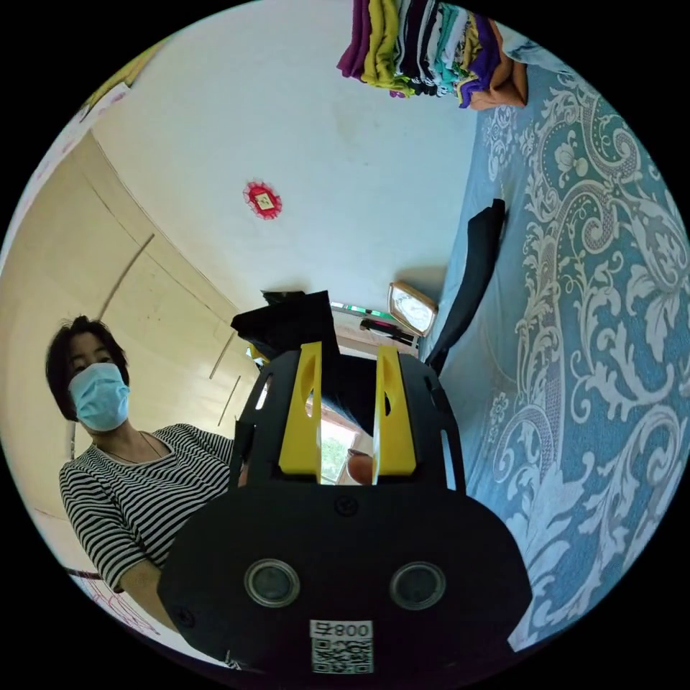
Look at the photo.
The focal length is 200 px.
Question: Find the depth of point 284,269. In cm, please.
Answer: roughly 140.0 centimetres

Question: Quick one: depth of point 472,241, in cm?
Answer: roughly 30.3 centimetres

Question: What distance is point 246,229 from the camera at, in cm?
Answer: roughly 107.9 centimetres

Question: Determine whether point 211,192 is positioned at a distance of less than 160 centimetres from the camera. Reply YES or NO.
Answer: YES

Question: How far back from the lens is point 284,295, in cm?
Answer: roughly 171.1 centimetres

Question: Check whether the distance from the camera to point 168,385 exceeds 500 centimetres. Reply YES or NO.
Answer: NO

